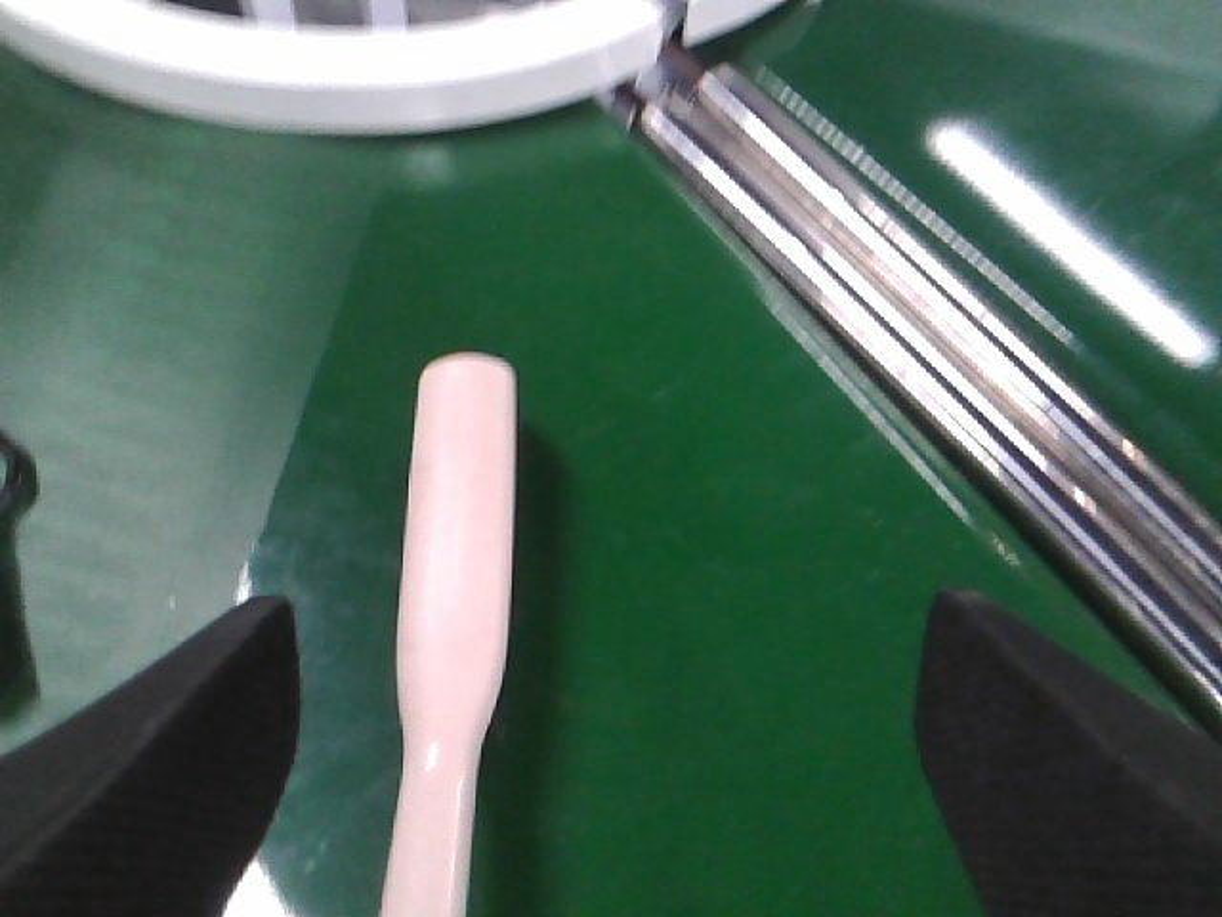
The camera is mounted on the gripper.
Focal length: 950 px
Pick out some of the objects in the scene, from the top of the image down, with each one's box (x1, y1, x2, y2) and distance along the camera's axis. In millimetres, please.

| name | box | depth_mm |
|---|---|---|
| white round fan | [0, 0, 783, 134] | 480 |
| pink plastic stick | [382, 353, 516, 917] | 331 |

